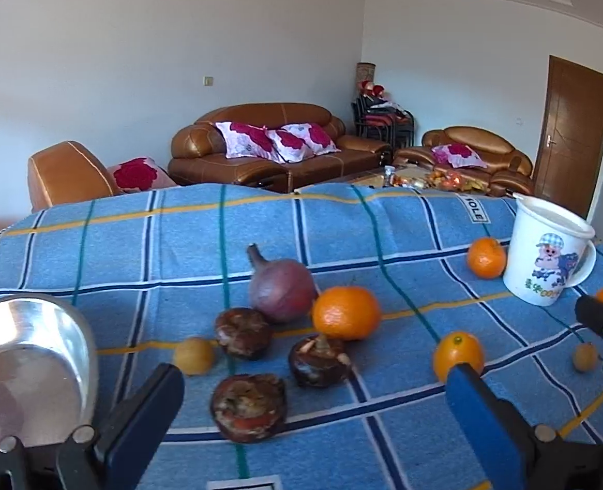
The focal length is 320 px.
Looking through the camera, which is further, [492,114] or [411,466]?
[492,114]

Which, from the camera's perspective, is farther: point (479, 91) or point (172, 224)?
point (479, 91)

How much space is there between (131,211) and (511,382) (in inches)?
15.13

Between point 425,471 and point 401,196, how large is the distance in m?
0.295

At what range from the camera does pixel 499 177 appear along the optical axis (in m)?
2.688

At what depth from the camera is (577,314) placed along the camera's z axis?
0.140 metres

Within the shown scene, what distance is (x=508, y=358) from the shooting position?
0.658 feet

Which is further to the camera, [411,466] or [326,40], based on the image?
[326,40]

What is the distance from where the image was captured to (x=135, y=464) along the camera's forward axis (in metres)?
0.061

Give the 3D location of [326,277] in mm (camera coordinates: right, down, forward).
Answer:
(24, 31, 303)

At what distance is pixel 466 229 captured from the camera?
1.142 ft

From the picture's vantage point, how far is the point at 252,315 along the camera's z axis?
0.216m

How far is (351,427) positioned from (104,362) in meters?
0.181

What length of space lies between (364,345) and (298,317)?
0.054 m

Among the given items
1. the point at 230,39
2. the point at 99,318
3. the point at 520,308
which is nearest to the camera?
the point at 99,318

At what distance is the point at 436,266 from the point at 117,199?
36.5 cm

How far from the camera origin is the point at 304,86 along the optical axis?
133.46 inches

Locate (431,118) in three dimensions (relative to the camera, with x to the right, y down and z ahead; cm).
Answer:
(169.0, -171.7, 371.3)

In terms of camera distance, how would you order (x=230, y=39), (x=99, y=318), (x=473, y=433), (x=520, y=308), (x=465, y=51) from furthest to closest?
(x=465, y=51)
(x=230, y=39)
(x=520, y=308)
(x=99, y=318)
(x=473, y=433)

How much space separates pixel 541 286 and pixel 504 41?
4.308 m

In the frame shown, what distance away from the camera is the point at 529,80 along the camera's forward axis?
276.4cm

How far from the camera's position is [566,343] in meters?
0.209

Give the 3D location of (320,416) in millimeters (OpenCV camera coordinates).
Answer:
(11, 100, 166)
